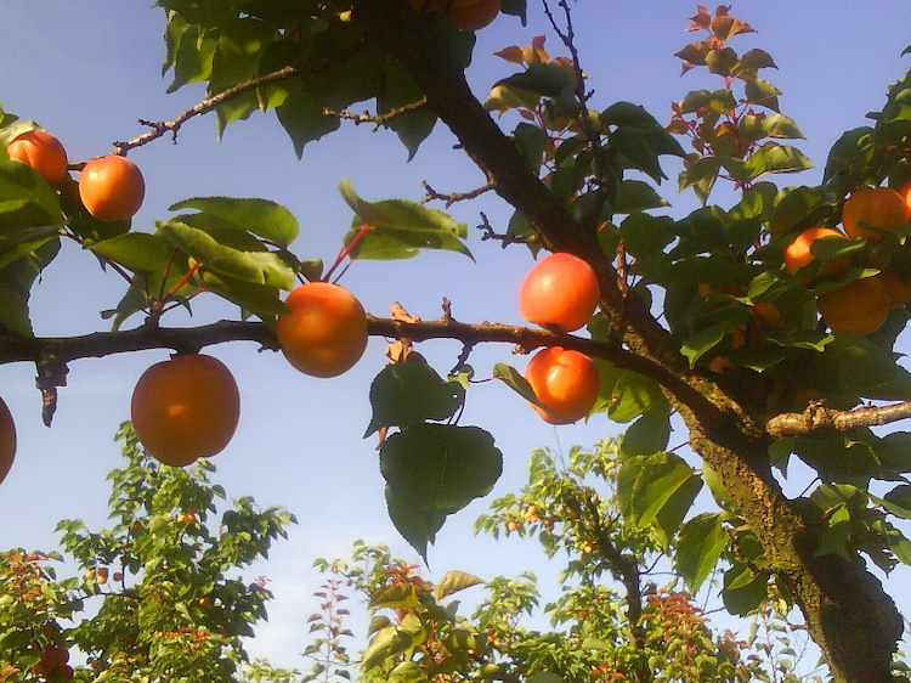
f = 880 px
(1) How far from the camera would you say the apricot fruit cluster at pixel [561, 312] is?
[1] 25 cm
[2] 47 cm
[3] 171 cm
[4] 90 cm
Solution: [2] 47 cm
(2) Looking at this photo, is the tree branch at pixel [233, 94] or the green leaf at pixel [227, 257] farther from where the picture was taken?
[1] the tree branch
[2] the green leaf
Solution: [1] the tree branch
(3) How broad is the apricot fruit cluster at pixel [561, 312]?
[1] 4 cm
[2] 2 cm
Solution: [1] 4 cm
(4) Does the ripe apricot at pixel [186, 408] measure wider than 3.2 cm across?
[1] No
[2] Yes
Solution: [2] Yes
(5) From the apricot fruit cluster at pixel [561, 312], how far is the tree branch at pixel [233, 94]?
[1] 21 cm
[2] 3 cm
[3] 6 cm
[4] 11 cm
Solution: [1] 21 cm
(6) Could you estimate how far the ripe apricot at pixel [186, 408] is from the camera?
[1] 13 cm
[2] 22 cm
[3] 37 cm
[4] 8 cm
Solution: [3] 37 cm
